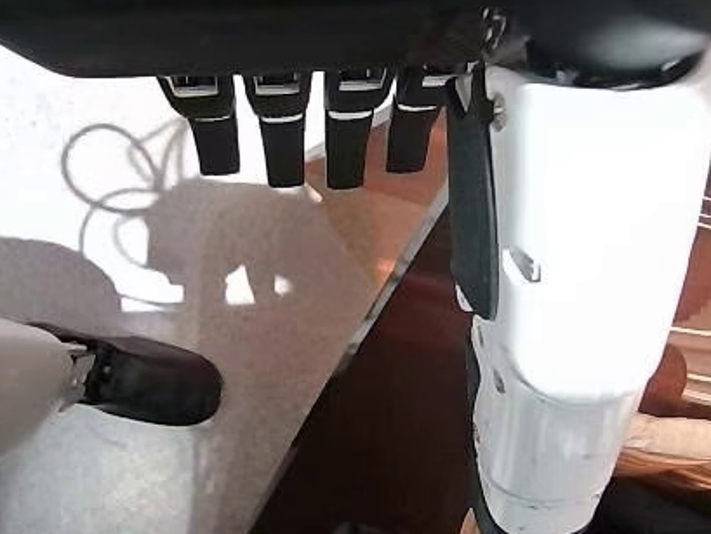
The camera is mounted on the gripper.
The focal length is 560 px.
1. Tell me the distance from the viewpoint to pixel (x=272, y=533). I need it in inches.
15.1 in
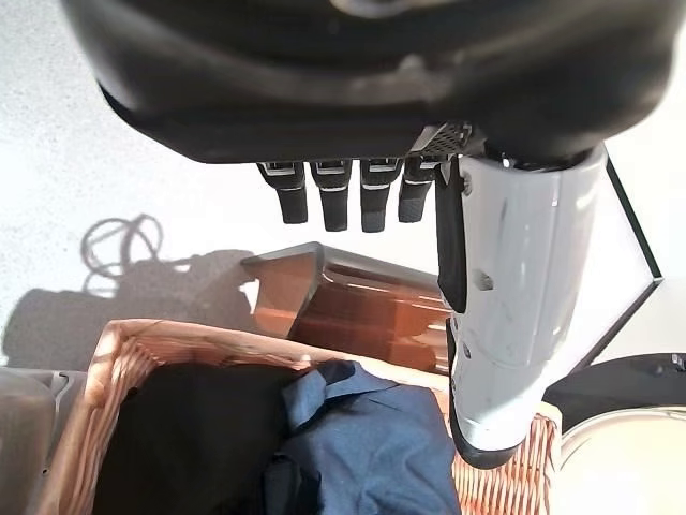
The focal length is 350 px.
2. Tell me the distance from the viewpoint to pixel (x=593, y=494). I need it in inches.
13.8 in
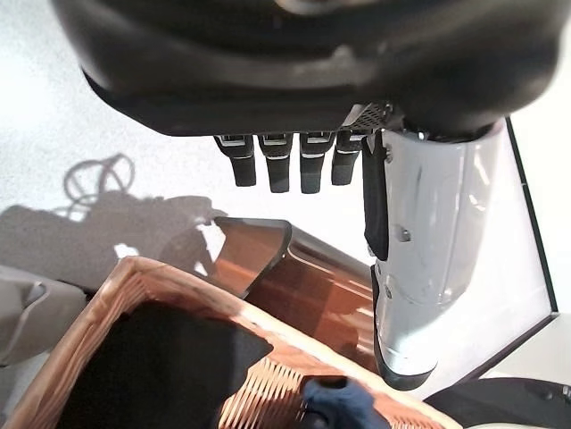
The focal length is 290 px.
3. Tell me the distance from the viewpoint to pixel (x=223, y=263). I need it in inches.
22.9 in
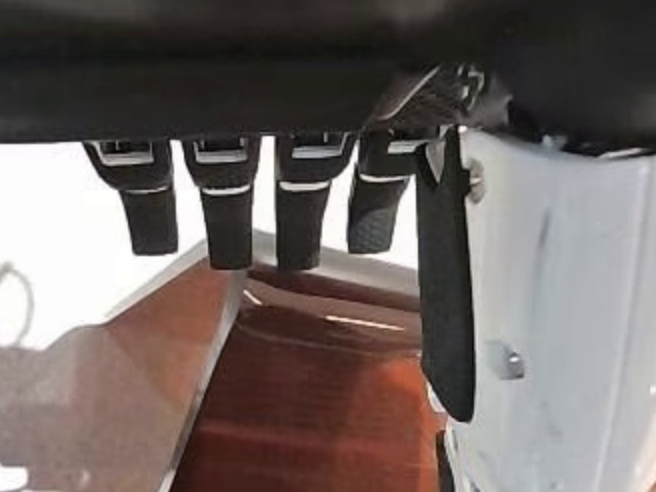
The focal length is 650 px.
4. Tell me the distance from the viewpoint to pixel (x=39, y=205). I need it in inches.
21.6 in
